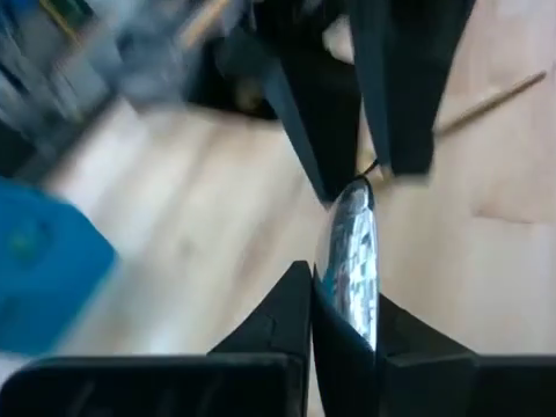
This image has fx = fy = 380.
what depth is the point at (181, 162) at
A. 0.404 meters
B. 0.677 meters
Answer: A
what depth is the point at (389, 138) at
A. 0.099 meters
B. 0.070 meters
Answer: A
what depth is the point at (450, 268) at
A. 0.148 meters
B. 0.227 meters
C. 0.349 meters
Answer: B
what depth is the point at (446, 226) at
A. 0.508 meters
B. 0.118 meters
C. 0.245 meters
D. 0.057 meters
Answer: C
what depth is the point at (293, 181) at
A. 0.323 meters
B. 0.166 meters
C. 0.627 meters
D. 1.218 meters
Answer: A
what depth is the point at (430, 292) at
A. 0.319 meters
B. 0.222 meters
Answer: B
